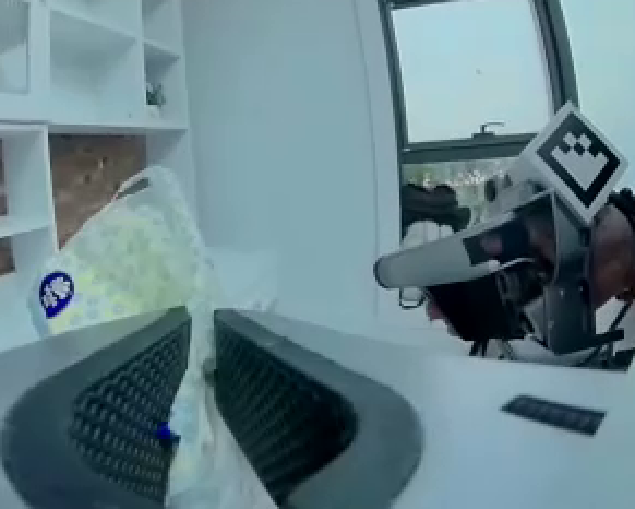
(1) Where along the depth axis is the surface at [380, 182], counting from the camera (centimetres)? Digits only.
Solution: 150.9
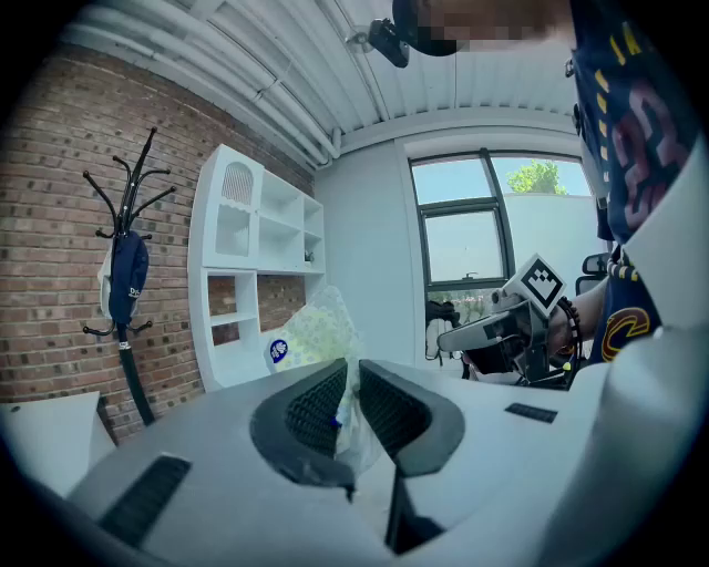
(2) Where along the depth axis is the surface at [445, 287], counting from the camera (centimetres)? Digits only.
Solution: 161.3
